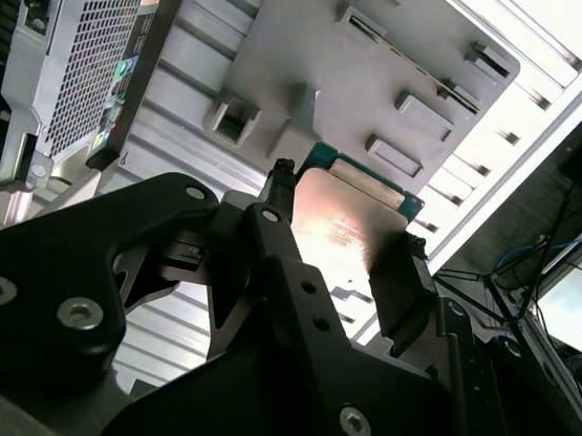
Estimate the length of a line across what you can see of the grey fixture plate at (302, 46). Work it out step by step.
Physical size ≈ 24.0 cm
Edge pixels: (229, 69), (491, 104)
Size in the image = sqrt((491 - 229)^2 + (104 - 69)^2) = 264 px
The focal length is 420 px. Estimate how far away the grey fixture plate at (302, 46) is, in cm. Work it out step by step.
Depth = focal length * physical size / size in the image = 420 * 24.0 / 264 = 38.2 cm
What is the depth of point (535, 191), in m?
1.348
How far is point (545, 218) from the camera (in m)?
1.403
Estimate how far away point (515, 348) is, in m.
0.112
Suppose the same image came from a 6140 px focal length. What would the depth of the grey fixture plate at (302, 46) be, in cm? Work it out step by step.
Depth = focal length * physical size / size in the image = 6140 * 24.0 / 264 = 558.2 cm
